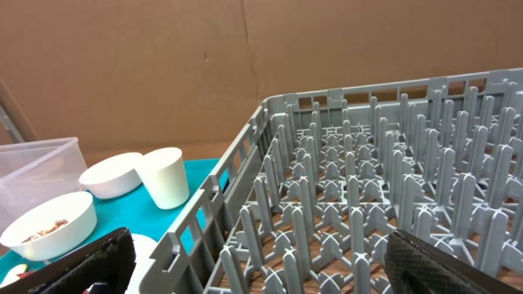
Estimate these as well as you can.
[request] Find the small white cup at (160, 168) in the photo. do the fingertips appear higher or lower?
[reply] lower
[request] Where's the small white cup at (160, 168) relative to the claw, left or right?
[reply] left
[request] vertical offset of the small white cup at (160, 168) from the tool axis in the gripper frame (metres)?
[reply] down: 0.124
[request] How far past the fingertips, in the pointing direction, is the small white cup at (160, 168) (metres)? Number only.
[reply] 0.273
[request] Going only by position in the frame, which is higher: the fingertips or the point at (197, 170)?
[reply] the point at (197, 170)
